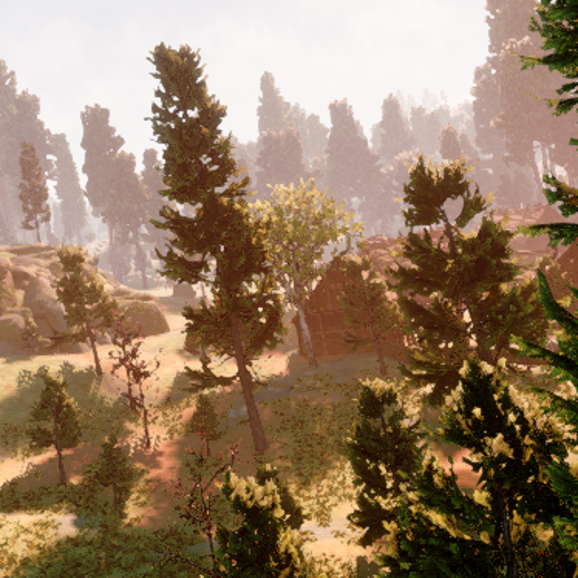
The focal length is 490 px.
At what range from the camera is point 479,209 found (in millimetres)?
22738

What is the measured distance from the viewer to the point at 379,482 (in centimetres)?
1763

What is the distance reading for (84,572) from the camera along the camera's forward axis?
64.4 ft

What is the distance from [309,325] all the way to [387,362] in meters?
7.42

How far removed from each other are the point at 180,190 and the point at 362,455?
1640 centimetres

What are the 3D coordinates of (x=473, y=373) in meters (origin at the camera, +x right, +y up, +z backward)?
(2.78, -1.24, -8.48)

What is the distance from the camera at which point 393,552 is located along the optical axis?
9.13 m

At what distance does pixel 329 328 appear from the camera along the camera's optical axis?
44.3 m

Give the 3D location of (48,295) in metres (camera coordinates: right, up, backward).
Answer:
(-26.15, -0.72, -50.63)

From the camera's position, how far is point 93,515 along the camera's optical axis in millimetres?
25004

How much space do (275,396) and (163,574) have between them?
18087 mm

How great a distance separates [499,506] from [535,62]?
6254 millimetres

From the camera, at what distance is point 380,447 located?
16721mm

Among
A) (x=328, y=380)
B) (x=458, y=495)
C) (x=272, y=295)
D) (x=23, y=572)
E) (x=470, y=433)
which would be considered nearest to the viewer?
(x=470, y=433)

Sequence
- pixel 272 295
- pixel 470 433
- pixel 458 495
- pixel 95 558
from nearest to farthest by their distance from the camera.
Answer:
pixel 470 433 → pixel 458 495 → pixel 95 558 → pixel 272 295

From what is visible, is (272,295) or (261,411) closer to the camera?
(272,295)

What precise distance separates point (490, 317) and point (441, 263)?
366 centimetres

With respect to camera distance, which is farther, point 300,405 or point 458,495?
point 300,405

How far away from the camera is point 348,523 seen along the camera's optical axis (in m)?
23.0

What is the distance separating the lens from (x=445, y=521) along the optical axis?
911 cm

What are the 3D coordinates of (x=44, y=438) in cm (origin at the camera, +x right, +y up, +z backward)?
(-1393, -835, -2723)

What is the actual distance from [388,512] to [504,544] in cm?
983

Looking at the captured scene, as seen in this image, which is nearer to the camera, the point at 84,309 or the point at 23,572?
the point at 23,572
